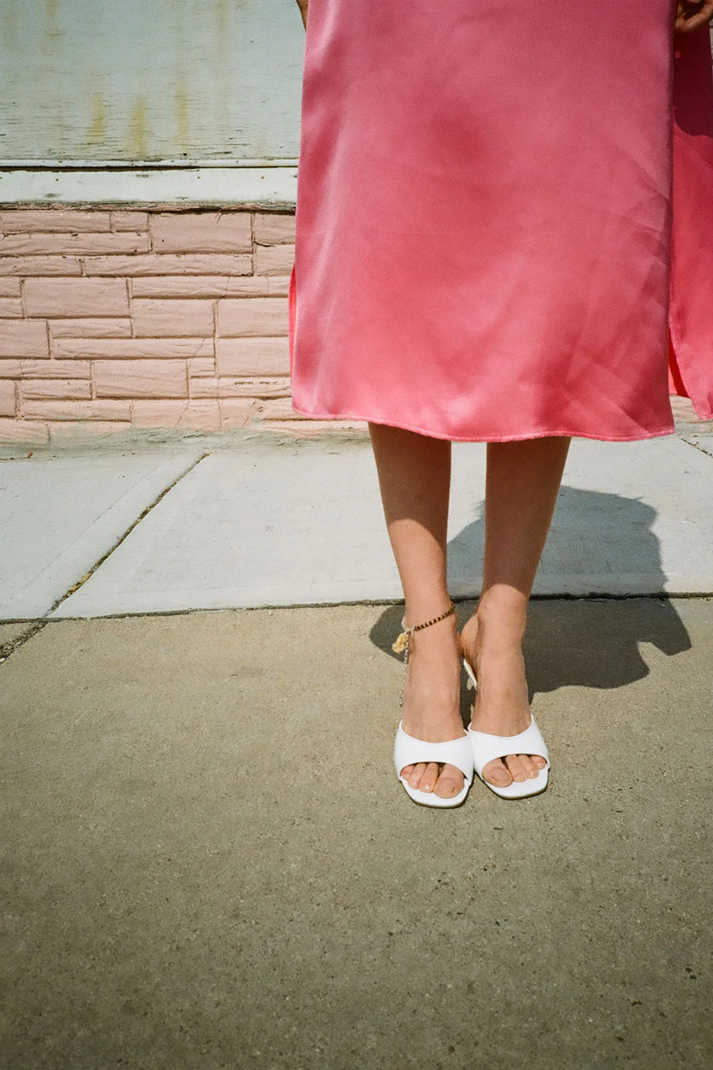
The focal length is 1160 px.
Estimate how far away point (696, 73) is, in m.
1.105
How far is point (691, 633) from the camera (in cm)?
142.0
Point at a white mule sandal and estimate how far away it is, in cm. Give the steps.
Location: (421, 746)
Edges: (404, 619), (441, 806)
Span in the image = √((441 − 404)² + (806 − 619)²) = 191 px
True span ≈ 19.0 cm
Depth = focal length × true span ÷ span in the image = 1160 × 19.0 ÷ 191 = 115.4 cm
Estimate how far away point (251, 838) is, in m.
1.084
